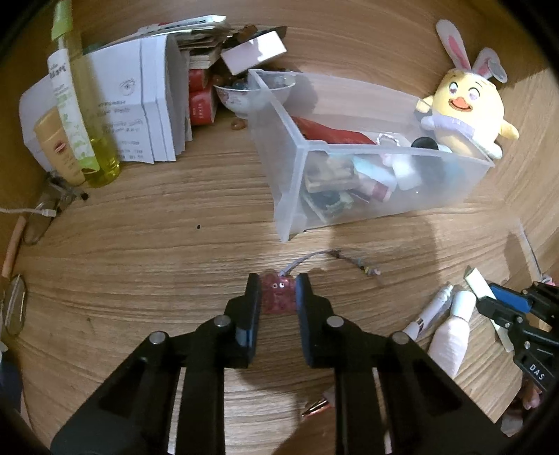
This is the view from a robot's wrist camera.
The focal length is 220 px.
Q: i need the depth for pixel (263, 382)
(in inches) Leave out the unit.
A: 3.7
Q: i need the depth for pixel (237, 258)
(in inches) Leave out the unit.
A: 5.6
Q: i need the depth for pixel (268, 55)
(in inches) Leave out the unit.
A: 7.7
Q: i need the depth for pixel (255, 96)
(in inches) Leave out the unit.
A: 6.6
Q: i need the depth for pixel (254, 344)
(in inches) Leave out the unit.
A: 2.9
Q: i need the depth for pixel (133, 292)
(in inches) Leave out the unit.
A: 4.6
